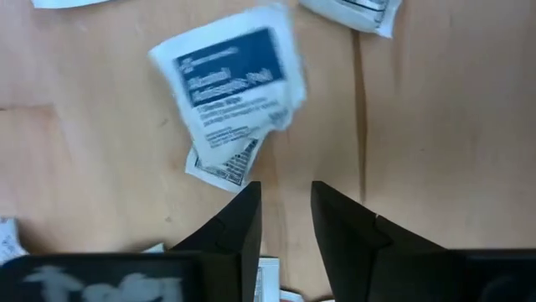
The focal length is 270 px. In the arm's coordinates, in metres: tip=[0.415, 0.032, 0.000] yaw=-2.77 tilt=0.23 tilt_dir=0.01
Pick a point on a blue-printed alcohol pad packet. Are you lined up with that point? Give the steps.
Blue-printed alcohol pad packet: pixel (229, 63)
Spot straight below the gripper: (296, 184)
Gap right in the picture ≈ -0.025 m
Gap up in the picture ≈ 0.052 m
Picture right, in the arm's axes = (cos(yaw), sin(yaw)) = (cos(-2.77), sin(-2.77)) = (-0.932, -0.363)
Picture up, in the arm's axes = (-sin(yaw), cos(yaw)) = (0.363, -0.932)
Move = gap right × picture right + gap up × picture up = -0.025 × (-0.932, -0.363) + 0.052 × (0.363, -0.932) = (0.042, -0.039) m
New position = tip + move = (0.415, 0.032) + (0.042, -0.039) = (0.457, -0.007) m
Distance to move = √(0.042² + (-0.039)²) = 0.057 m
Lined up (within 0.02 m)? 0.057 ≥ 0.02, so no
